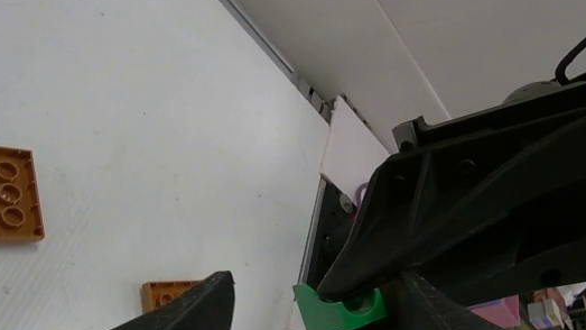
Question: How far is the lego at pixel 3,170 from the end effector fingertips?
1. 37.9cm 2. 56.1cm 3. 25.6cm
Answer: 3.

